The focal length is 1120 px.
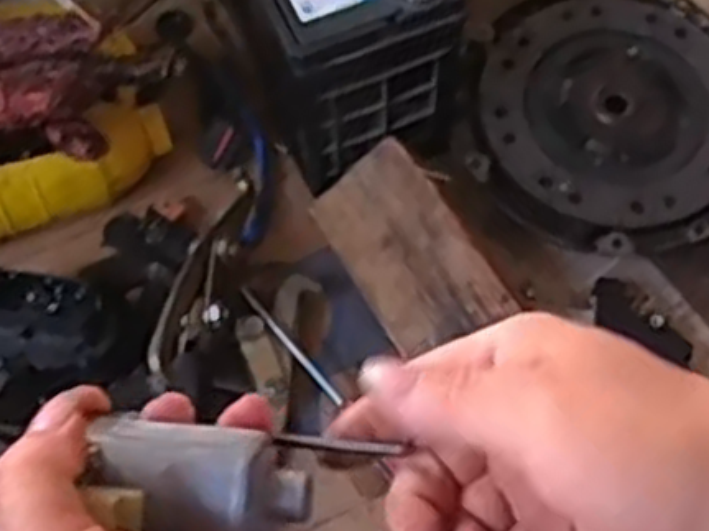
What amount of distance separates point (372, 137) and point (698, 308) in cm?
28.2

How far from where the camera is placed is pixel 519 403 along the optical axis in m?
0.323

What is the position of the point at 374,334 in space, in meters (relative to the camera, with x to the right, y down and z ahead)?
(0.015, 0.051, 0.833)

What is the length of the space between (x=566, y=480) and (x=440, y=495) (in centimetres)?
5.8

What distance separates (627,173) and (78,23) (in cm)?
42.4

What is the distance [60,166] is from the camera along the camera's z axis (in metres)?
0.812

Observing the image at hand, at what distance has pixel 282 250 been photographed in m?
0.864

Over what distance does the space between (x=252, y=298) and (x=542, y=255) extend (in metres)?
0.238

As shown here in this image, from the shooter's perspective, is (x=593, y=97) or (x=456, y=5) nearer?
(x=456, y=5)

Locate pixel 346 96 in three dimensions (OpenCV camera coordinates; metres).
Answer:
(-0.006, -0.119, 0.780)

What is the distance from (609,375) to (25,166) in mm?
583

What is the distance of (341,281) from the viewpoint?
0.835 metres

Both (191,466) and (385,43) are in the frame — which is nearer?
(191,466)

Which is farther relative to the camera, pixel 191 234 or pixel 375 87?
pixel 191 234

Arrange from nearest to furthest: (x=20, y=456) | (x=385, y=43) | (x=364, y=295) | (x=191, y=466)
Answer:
1. (x=20, y=456)
2. (x=191, y=466)
3. (x=385, y=43)
4. (x=364, y=295)

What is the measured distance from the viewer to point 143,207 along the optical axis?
876mm

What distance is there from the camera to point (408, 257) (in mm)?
806

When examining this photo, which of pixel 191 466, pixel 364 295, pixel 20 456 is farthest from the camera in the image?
pixel 364 295

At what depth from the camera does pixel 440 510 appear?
0.361 meters

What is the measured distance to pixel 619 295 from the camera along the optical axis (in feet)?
2.796

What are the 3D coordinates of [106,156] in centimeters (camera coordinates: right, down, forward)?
(-18.4, -8.0, 82.3)

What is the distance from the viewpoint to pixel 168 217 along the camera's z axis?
0.861m

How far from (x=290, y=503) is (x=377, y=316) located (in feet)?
1.504
